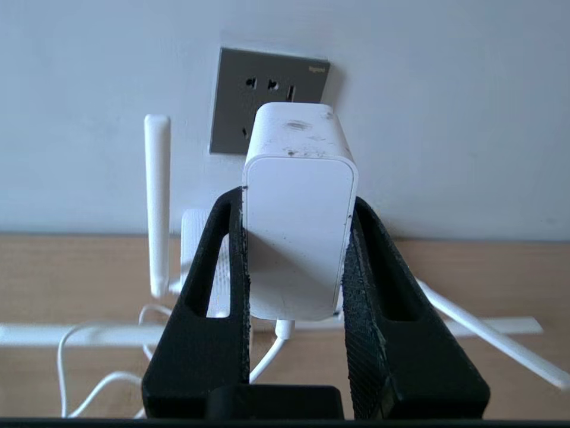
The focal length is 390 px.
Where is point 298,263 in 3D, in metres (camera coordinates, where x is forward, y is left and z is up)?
(0.111, -0.004, -0.014)

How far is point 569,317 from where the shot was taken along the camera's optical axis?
0.41 m

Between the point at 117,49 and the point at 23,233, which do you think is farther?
the point at 23,233

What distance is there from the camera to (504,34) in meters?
0.36

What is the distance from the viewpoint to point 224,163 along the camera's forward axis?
370 millimetres

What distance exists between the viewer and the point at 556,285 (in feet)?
1.46

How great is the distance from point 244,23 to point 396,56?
0.14m

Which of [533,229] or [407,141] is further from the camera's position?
[533,229]

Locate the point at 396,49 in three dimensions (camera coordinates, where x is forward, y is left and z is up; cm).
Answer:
(34.3, -9.6, 14.3)

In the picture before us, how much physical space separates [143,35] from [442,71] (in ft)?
0.88

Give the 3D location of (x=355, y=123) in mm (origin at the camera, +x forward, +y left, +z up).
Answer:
(378, -67, 87)

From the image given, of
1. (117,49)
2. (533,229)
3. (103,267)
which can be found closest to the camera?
(117,49)

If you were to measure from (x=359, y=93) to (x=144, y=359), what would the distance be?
291 mm

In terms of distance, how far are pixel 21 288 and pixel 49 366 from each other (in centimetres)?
8.7

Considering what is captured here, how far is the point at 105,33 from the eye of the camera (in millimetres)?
271

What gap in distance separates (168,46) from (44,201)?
0.20m

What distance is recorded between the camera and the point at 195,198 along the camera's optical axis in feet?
1.27

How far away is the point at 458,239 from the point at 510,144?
0.442 feet

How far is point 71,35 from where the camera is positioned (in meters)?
0.27

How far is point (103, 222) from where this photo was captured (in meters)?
0.39

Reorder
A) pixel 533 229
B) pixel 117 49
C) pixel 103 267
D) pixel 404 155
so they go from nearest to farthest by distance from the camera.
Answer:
1. pixel 117 49
2. pixel 103 267
3. pixel 404 155
4. pixel 533 229

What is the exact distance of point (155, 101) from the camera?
12.33 inches
